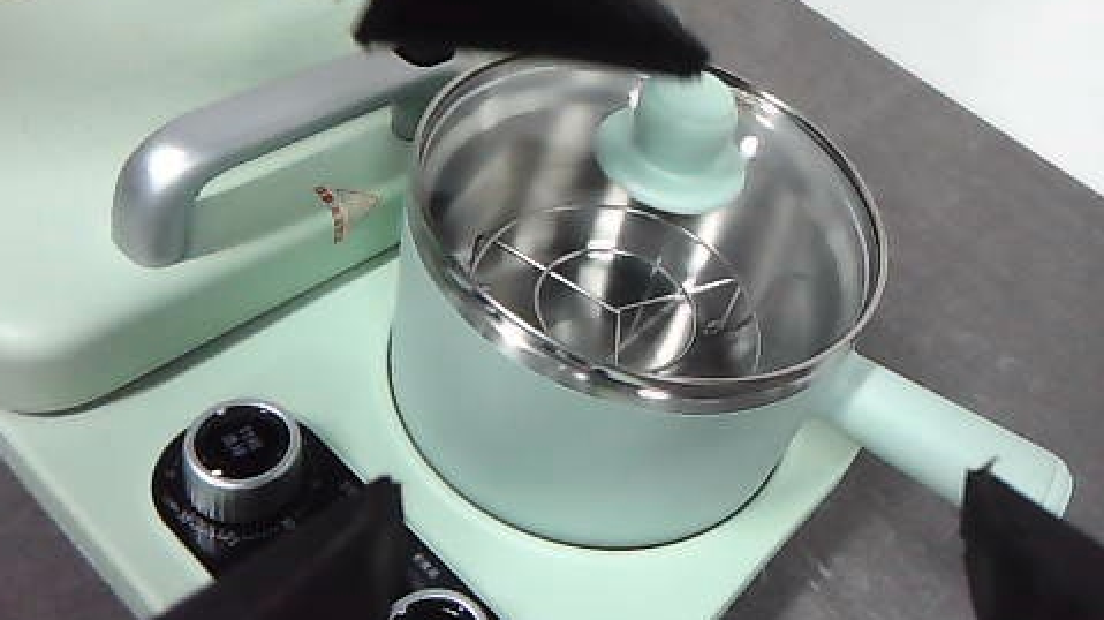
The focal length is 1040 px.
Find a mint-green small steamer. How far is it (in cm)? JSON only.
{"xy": [641, 263], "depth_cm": 39.8}
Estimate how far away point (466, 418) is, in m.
0.318
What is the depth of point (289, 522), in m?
0.319
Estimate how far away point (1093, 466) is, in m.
0.509
